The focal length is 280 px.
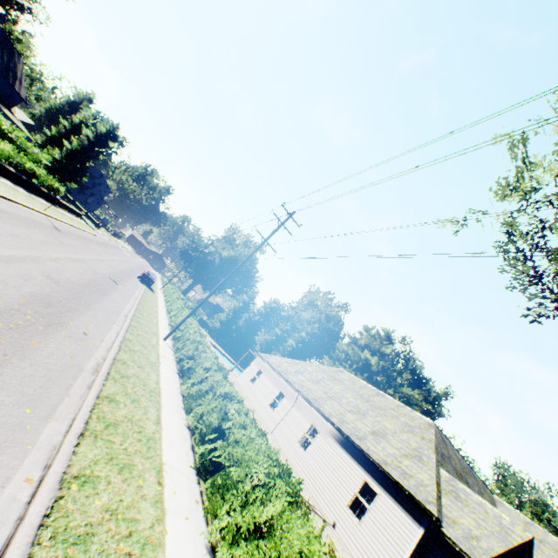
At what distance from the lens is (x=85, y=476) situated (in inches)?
169

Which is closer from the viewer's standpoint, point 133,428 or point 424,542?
point 133,428

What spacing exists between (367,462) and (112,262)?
27.9 metres

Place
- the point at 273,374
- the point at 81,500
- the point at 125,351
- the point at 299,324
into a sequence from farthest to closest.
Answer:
the point at 299,324 → the point at 273,374 → the point at 125,351 → the point at 81,500

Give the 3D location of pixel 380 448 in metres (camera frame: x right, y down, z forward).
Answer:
(5.28, 8.82, 14.52)

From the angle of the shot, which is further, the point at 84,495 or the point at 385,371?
the point at 385,371

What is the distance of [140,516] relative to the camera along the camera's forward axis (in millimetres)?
4484

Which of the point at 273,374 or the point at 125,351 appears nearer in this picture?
the point at 125,351

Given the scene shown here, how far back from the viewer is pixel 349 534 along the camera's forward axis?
12.1 metres

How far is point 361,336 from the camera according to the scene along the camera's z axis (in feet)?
191

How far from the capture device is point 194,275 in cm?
6612

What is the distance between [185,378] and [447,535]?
11416mm

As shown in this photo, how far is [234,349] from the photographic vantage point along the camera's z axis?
53.6 metres

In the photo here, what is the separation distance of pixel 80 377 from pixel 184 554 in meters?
4.36

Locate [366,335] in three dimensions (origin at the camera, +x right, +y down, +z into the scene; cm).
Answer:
(1744, 1119, 5553)

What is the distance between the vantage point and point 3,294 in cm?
696

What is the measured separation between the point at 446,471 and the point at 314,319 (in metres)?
51.1

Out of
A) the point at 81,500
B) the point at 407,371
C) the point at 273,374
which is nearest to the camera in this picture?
the point at 81,500

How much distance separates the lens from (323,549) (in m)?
4.34

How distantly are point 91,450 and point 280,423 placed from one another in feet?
56.0

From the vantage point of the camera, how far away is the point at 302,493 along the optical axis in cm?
1352

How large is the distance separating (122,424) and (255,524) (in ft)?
14.7

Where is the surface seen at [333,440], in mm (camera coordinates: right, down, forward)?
(3137, 9311, 16062)
